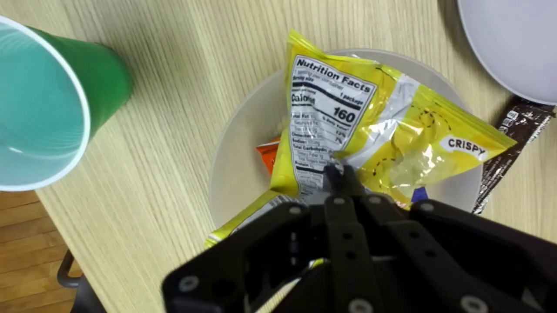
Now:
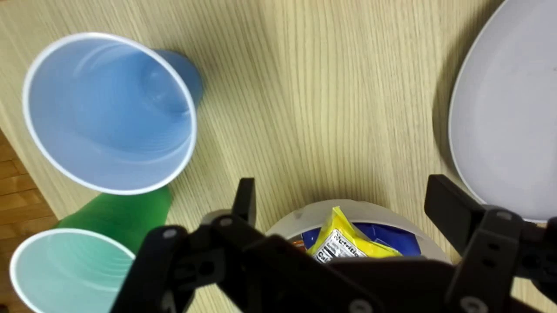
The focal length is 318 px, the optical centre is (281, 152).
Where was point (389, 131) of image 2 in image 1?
out of view
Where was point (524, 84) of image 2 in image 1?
out of view
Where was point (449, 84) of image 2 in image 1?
out of view
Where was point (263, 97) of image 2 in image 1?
out of view
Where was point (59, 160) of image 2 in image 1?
out of view
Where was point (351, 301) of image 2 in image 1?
on the gripper
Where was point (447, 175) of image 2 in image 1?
[454, 52]
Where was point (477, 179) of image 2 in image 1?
[488, 52]
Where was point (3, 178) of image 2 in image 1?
out of view
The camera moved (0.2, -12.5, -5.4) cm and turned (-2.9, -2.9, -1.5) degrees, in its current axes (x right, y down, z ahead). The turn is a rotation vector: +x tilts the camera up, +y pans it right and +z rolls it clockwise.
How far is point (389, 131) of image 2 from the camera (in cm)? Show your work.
Match in image 1: out of view, so can't triangulate
Estimated depth ≈ 31.0 cm
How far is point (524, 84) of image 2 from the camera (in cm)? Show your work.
Match in image 1: out of view, so can't triangulate
Estimated depth ≈ 29.1 cm
